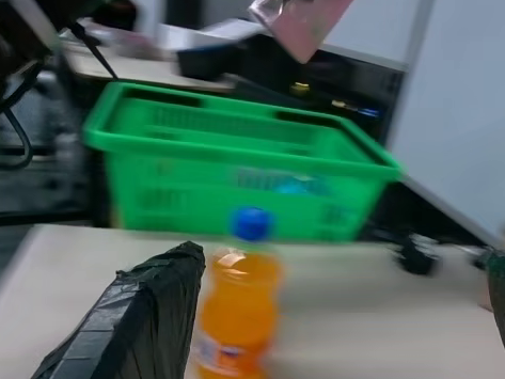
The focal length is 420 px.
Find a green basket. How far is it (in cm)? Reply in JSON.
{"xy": [186, 182], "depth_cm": 51.1}
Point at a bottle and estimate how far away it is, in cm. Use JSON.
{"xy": [238, 313], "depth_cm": 28.5}
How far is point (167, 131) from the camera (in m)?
0.679
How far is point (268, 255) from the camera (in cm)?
29.4
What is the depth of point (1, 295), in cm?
38.5
